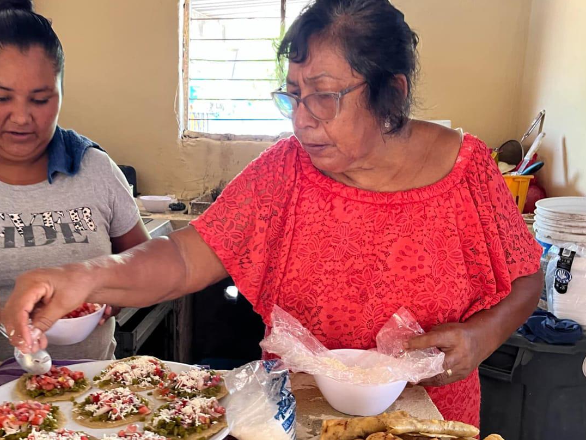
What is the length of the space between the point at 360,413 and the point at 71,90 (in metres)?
3.32

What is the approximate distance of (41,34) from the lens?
148 centimetres

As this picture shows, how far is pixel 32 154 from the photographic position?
154 centimetres

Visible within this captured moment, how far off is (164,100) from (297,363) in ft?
9.77

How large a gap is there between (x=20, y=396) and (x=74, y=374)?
12cm

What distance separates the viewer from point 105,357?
1675 mm

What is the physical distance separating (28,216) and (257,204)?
24.6 inches

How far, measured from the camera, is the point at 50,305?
1.11m

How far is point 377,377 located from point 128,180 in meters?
2.95

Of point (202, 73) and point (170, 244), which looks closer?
point (170, 244)

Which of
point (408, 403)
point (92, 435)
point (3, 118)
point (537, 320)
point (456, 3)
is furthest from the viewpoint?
point (456, 3)

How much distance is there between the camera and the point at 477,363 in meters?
1.36

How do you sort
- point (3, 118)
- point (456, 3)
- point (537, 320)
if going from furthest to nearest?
point (456, 3)
point (537, 320)
point (3, 118)

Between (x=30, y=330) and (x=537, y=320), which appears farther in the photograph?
(x=537, y=320)

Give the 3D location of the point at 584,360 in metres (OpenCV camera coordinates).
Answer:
(1.14, 0.55, 2.43)

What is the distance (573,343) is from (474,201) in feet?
4.13

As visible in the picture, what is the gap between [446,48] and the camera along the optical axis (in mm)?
3664

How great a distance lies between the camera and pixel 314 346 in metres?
1.22

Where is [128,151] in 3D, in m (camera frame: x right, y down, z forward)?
(-1.09, -0.45, 3.89)

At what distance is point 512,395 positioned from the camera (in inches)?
98.2

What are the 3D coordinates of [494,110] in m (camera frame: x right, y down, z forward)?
(1.20, -0.65, 3.73)

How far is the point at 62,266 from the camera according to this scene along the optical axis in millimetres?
1158

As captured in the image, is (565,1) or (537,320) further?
(565,1)
